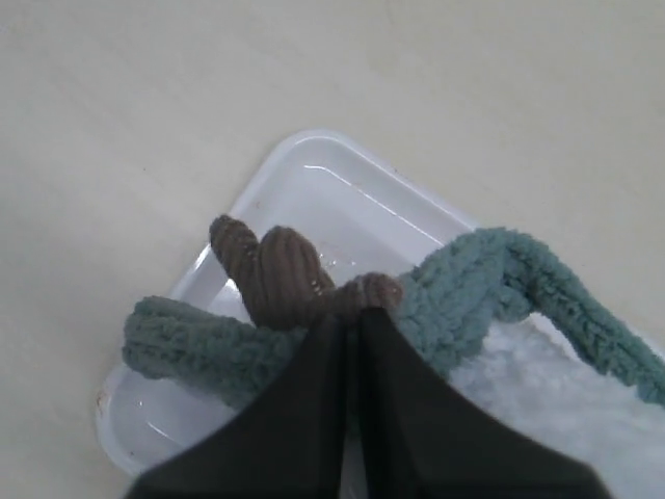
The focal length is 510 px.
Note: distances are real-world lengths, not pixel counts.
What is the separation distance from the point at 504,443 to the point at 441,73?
0.934 ft

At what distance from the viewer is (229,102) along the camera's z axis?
0.289 metres

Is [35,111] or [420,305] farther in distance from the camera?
[35,111]

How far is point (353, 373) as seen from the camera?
117 millimetres

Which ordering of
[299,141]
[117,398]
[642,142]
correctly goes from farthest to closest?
[642,142] > [299,141] > [117,398]

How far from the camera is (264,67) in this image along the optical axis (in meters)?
0.297

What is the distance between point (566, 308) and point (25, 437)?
0.240 meters

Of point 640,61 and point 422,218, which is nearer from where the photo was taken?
point 422,218

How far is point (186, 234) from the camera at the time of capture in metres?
0.270

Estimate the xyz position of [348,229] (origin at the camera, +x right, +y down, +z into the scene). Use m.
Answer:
(0.010, 0.000, 0.284)

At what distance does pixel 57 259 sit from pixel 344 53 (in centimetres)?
19.4

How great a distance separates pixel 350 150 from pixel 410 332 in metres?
0.166

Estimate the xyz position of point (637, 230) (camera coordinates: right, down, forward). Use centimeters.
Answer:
(18.8, 0.1, 31.7)

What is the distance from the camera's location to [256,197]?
10.97 inches

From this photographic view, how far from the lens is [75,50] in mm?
281

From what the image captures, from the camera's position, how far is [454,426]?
0.068 metres

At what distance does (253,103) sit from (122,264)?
112 millimetres

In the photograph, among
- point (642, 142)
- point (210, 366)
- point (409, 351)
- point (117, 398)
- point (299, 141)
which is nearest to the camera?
point (409, 351)

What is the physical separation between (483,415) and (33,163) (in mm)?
266

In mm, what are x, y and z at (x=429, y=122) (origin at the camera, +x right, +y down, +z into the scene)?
(59, -64, 308)

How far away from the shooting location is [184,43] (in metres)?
0.292

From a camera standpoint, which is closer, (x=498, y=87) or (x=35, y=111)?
(x=35, y=111)

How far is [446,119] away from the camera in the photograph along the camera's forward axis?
31.0 centimetres
